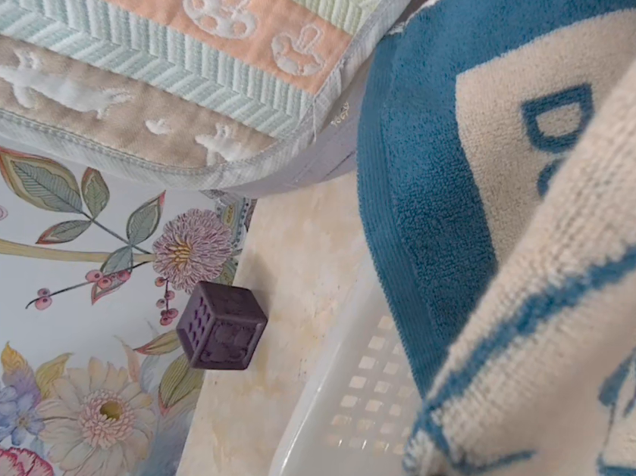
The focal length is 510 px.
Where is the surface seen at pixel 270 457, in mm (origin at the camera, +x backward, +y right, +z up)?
(-454, -36, -175)

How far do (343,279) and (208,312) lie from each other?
13.9cm

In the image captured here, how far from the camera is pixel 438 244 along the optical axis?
0.661 feet

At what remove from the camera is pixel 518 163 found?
0.589 ft

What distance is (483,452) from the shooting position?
3.60 inches

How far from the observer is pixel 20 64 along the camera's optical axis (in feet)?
0.703

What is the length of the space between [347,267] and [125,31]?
0.819 feet

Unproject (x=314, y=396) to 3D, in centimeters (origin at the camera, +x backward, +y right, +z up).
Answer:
(-24.7, 0.1, -7.0)

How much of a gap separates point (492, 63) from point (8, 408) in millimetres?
568

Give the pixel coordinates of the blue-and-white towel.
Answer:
(616,282)

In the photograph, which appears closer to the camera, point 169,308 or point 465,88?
point 465,88

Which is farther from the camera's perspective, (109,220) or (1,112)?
(109,220)

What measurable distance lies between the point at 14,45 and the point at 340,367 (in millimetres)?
173

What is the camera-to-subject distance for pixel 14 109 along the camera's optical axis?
23.1 centimetres

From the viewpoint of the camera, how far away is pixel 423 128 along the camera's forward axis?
0.650 ft

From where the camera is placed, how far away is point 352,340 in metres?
0.239

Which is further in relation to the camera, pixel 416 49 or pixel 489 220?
pixel 416 49

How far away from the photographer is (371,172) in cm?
21.7
